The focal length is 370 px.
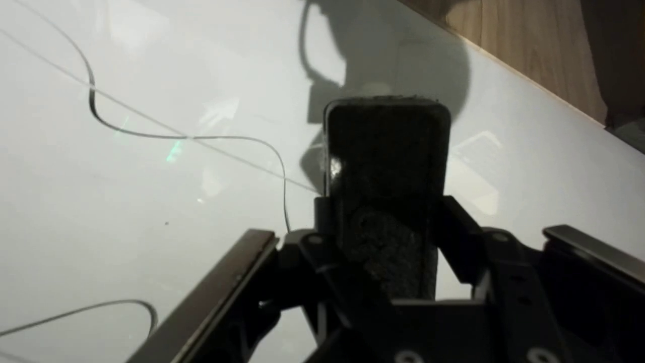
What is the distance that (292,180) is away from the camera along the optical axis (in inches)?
15.19

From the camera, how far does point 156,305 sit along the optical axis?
0.288 m

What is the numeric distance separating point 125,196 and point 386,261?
248 millimetres

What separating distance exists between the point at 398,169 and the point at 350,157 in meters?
0.020

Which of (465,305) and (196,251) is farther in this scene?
(196,251)

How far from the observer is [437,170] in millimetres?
152

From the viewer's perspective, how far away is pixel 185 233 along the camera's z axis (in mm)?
319

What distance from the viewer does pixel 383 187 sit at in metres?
0.155

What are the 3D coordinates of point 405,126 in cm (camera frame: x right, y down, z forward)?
(3.4, -2.2, 14.9)

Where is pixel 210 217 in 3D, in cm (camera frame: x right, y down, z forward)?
(-10.0, 3.3, 33.3)

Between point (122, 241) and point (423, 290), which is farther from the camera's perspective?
point (122, 241)

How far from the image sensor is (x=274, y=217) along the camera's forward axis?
359 millimetres

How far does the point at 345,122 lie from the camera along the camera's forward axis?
5.96 inches

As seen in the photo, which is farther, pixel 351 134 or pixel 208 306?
pixel 351 134

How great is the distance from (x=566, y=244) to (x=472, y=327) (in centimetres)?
5.4

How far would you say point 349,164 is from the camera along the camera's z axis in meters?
0.155
